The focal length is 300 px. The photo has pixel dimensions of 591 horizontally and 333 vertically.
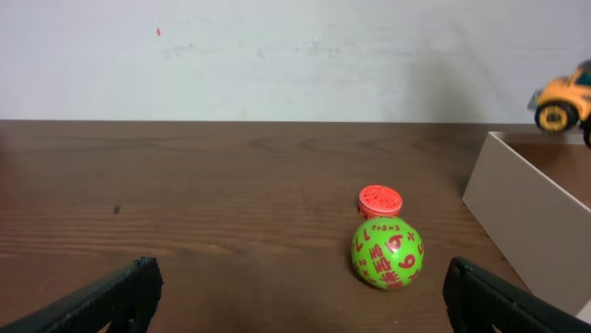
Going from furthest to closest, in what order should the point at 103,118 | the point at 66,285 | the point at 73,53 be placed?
the point at 103,118
the point at 73,53
the point at 66,285

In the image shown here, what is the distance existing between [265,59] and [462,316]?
1.757ft

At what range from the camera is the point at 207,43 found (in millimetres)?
533

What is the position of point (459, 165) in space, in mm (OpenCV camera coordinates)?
(264, -3, 489)

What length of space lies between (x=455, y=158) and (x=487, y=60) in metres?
0.218

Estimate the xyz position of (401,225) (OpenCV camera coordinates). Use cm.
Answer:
(9.3, 5.2, 26.9)

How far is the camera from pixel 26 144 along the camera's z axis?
51.2cm

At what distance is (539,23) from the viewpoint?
537mm

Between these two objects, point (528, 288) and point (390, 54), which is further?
point (390, 54)

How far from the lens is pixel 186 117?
0.606 meters

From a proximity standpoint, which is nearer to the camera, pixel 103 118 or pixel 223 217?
pixel 223 217

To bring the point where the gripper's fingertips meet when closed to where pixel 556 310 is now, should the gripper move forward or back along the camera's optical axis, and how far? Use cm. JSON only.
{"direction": "back", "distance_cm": 3.3}

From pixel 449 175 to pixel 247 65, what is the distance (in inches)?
15.58

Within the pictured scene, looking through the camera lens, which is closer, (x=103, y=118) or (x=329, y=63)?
(x=329, y=63)

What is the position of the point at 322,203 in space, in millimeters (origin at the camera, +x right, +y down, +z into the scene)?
(33, 47, 398)

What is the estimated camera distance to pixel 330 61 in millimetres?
559

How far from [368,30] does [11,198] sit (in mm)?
594

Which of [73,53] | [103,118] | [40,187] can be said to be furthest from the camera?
[103,118]

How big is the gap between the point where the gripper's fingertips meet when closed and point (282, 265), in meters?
0.226

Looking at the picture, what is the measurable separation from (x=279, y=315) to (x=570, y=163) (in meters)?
0.405

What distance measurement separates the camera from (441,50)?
555mm

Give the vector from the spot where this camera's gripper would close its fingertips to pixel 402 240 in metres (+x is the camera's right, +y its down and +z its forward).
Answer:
(0.091, 0.030, 0.163)

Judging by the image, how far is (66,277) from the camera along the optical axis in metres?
0.290

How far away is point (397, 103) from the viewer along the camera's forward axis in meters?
0.607

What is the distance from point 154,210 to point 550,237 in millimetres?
422

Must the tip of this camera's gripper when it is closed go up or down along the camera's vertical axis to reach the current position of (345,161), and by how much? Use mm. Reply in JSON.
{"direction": "up", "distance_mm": 43}

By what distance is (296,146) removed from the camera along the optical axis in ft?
1.738
